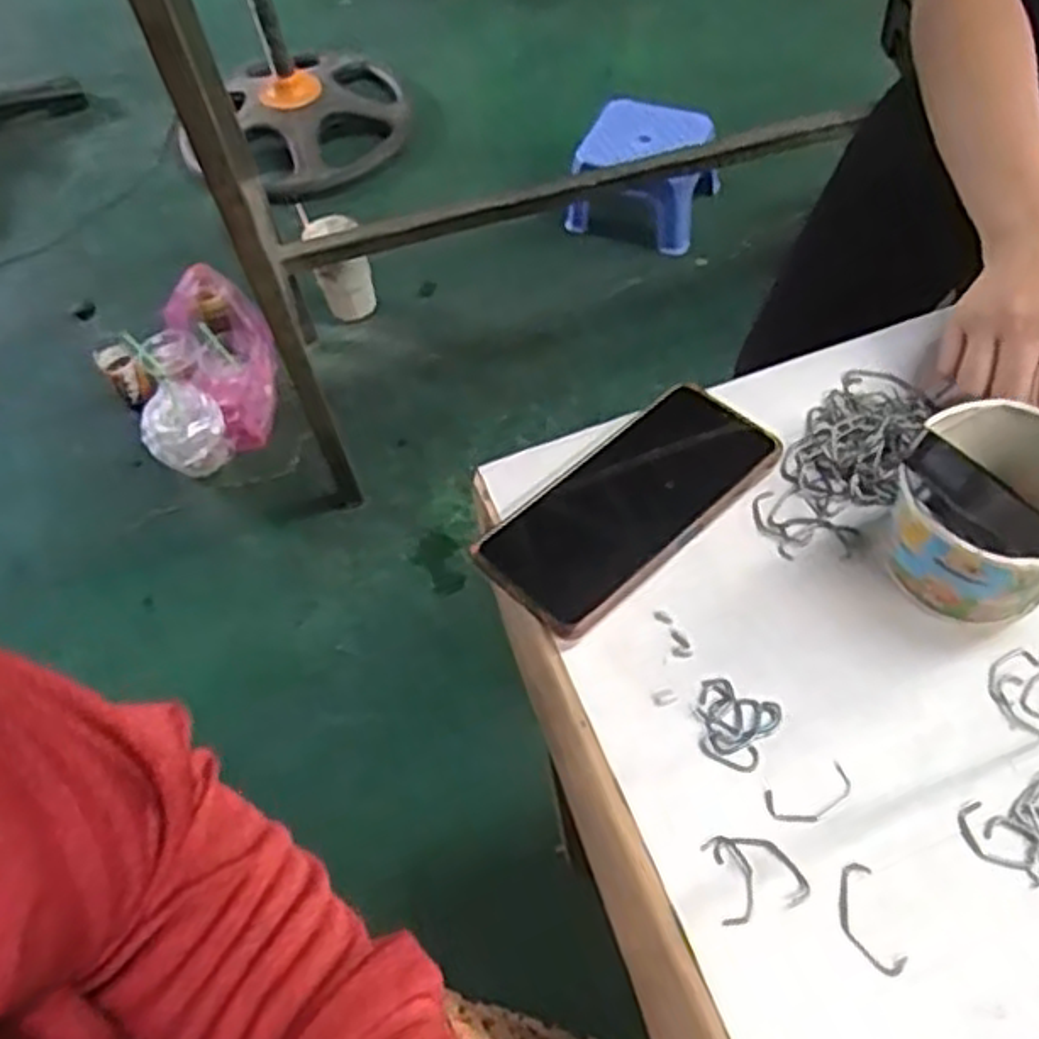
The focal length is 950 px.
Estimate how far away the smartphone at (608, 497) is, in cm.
51.5
